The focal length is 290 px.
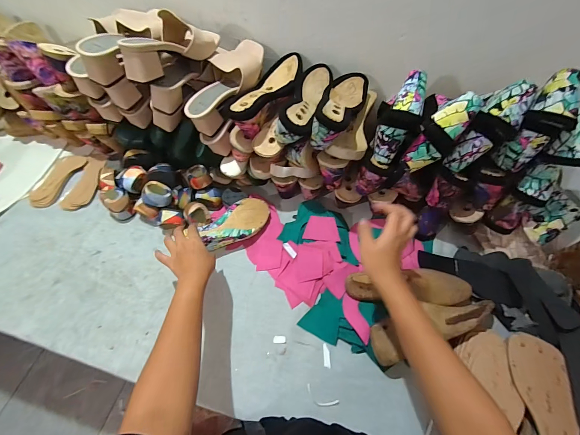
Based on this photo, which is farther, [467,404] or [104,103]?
[104,103]

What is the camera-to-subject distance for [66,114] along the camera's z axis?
69.0 centimetres

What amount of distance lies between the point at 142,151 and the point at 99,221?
19.5cm

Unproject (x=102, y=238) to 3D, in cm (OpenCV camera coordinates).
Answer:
(-43.5, 4.8, 67.2)

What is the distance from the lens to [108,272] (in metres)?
0.63

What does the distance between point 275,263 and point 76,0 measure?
777 mm

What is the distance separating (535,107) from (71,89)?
86.5cm

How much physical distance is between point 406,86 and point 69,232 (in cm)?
78.6

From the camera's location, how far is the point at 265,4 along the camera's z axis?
0.57 m

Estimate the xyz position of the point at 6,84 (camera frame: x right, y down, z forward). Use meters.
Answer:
(-0.651, -0.306, 0.666)

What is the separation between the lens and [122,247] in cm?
65.6

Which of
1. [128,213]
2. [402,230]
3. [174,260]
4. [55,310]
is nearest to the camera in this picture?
[402,230]

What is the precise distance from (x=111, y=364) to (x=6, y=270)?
34.0 centimetres

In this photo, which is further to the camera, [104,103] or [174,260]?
[104,103]

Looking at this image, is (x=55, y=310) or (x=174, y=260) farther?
(x=55, y=310)

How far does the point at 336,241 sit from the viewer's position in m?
0.63

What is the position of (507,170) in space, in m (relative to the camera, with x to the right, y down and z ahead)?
(0.380, -0.083, 0.508)

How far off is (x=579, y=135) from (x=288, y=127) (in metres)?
0.45

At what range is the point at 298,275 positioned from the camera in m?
0.62

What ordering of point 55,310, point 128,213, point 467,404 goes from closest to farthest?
point 467,404, point 55,310, point 128,213

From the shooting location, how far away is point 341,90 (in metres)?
0.61

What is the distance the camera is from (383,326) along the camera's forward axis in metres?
0.51

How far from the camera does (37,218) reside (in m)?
0.70
